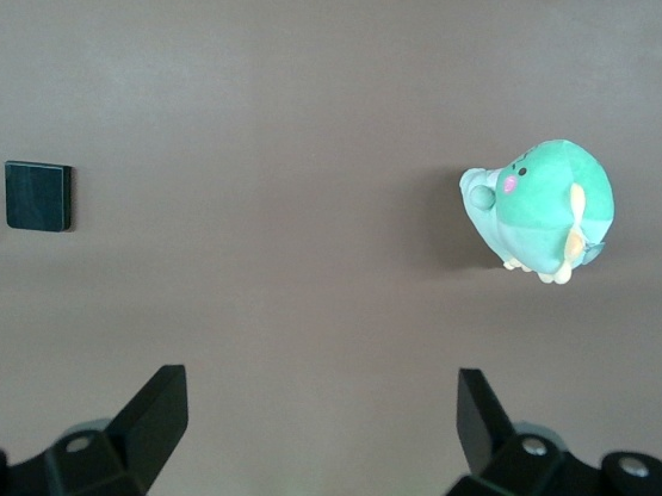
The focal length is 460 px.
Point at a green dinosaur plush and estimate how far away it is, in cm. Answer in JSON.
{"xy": [540, 210], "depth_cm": 40.5}
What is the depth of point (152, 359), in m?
0.617
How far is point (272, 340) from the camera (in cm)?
61.2
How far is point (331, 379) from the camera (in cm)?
62.0
